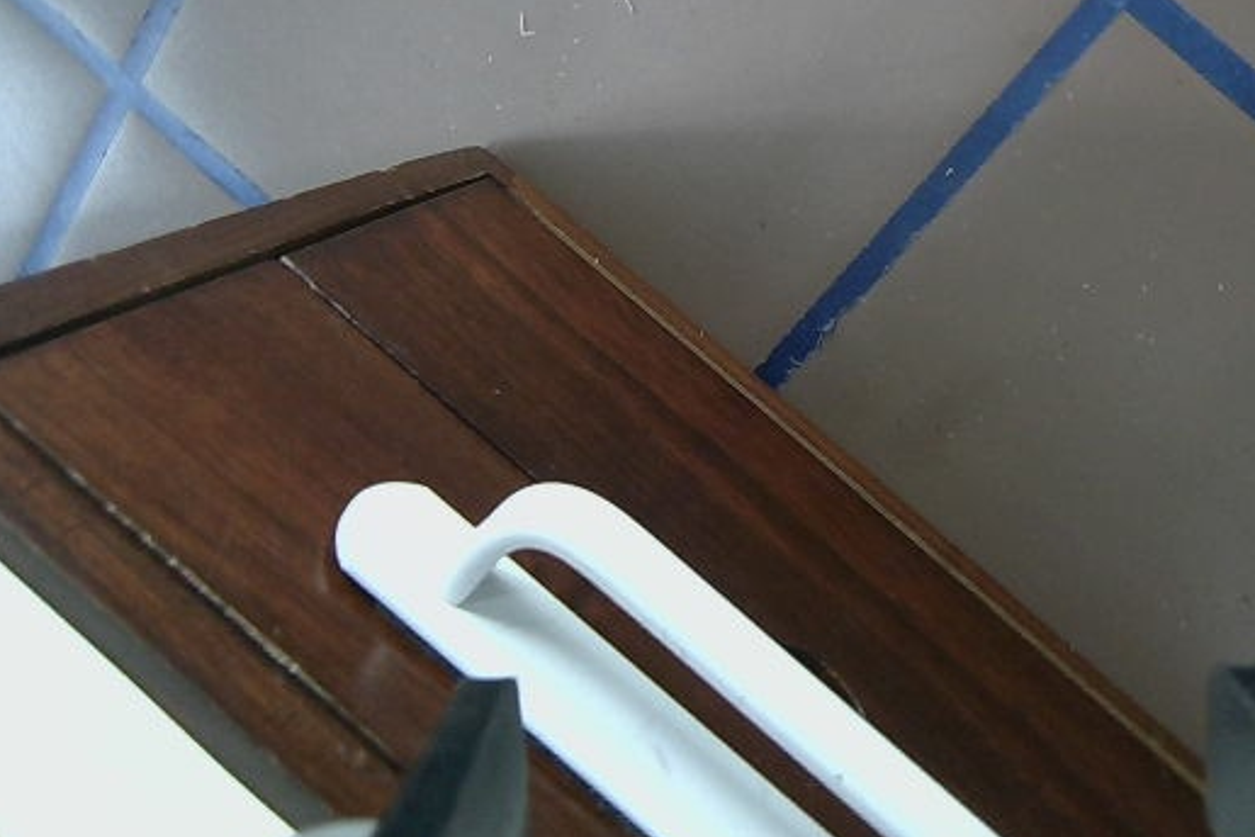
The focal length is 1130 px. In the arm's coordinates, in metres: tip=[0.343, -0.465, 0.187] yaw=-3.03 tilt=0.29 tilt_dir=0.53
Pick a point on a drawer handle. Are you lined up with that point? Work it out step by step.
Drawer handle: at (436, 568)
Where the gripper would land: (982, 341)
Gap right in the picture ≈ -0.085 m
Gap up in the picture ≈ -0.004 m
Picture right, in the arm's axes = (cos(yaw), sin(yaw)) = (cos(-3.03), sin(-3.03)) = (-0.994, -0.111)
Picture up, in the arm's axes = (-sin(yaw), cos(yaw)) = (0.111, -0.994)
Move = gap right * picture right + gap up * picture up = -0.085 * (-0.994, -0.111) + (-0.004) * (0.111, -0.994) = (0.084, 0.013) m
New position = tip + move = (0.343, -0.465) + (0.084, 0.013) = (0.427, -0.452) m
Distance to move = sqrt(0.084^2 + 0.013^2) = 0.085 m
Lined up (within 0.02 m)? 0.085 >= 0.02, so no
